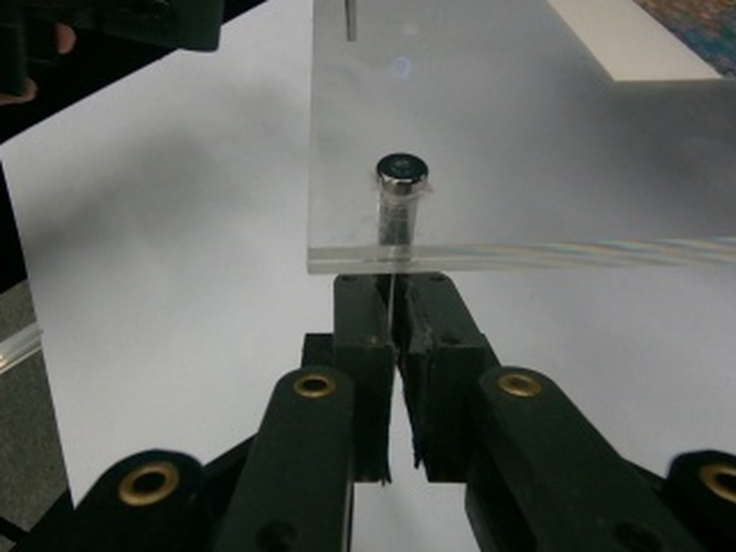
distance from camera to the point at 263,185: 9 in
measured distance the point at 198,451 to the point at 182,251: 4 in
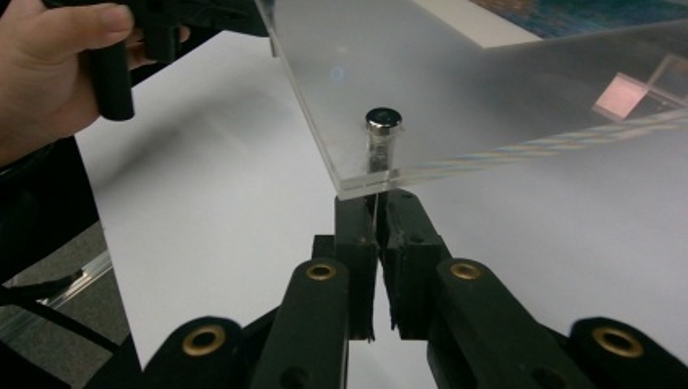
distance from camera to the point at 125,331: 36 in
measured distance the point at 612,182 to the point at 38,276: 59 in
